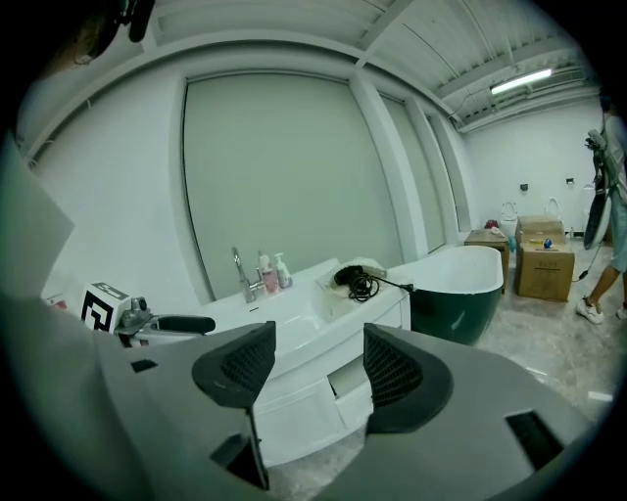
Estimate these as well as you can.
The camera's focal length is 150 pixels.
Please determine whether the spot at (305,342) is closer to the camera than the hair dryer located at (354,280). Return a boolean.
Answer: true
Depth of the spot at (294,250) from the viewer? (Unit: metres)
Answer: 0.929
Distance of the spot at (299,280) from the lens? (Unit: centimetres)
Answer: 74.8
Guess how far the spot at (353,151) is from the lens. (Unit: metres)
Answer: 1.092
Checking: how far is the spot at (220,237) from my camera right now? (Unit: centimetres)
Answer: 76.5
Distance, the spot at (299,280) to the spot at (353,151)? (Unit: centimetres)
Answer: 112.4
